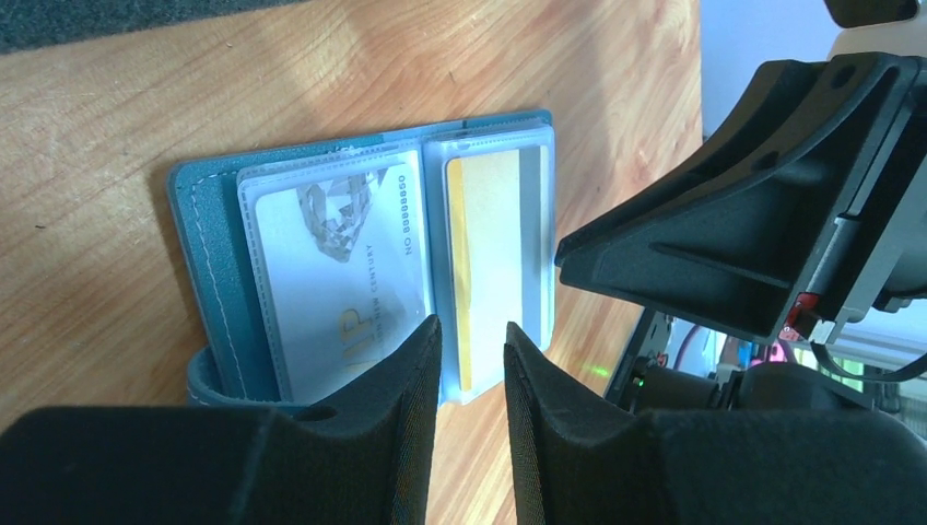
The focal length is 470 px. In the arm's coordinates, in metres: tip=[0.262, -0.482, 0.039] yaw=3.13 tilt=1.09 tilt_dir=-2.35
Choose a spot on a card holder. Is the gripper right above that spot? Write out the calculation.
Card holder: at (249, 371)
Where the gripper would land: (428, 315)
Error right in the picture ≈ -0.062 m
Error up in the picture ≈ 0.000 m
Picture right, in the arm's axes = (cos(yaw), sin(yaw)) = (cos(3.13), sin(3.13)) = (-1.000, 0.012)
Picture up, in the arm's axes = (-sin(yaw), cos(yaw)) = (-0.012, -1.000)
Move = error right · picture right + error up · picture up = -0.062 · (-1.000, 0.012) + 0.000 · (-0.012, -1.000) = (0.062, -0.001) m
Goal = tip + move = (0.262, -0.482) + (0.062, -0.001) = (0.324, -0.483) m
Distance to move = √(0.062² + (-0.001)²) = 0.062 m
Lined up (within 0.02 m)? 0.062 ≥ 0.02, so no
